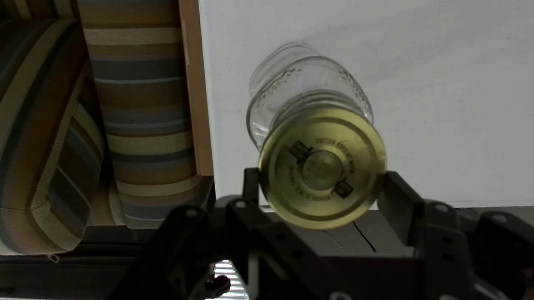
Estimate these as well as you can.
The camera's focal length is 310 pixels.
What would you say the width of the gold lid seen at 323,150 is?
64 mm.
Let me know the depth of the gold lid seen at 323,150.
154 mm.
